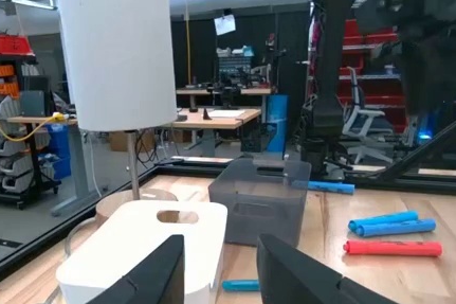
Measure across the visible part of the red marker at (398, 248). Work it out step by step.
Physical span ~ 12.2 cm
Endpoints: (344, 247), (441, 249)
Span in the image = sqrt((441 - 344)**2 + (249 - 247)**2) = 97 px
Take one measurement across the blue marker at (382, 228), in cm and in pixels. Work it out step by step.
Physical span ~ 12.4 cm
Endpoints: (354, 231), (435, 224)
Span in the image = sqrt((435 - 354)**2 + (231 - 224)**2) = 81 px
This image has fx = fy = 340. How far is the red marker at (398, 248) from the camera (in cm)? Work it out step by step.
Depth = focal length * physical span / span in the image = 340 * 12.2 / 97 = 42.8 cm
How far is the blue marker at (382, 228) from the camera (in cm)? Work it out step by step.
Depth = focal length * physical span / span in the image = 340 * 12.4 / 81 = 52.0 cm
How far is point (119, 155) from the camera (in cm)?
419.9
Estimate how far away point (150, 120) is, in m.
0.495
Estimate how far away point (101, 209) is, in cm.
57.4
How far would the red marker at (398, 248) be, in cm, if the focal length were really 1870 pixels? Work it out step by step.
Depth = focal length * physical span / span in the image = 1870 * 12.2 / 97 = 235.2 cm
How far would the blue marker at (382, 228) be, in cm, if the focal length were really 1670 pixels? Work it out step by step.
Depth = focal length * physical span / span in the image = 1670 * 12.4 / 81 = 255.7 cm
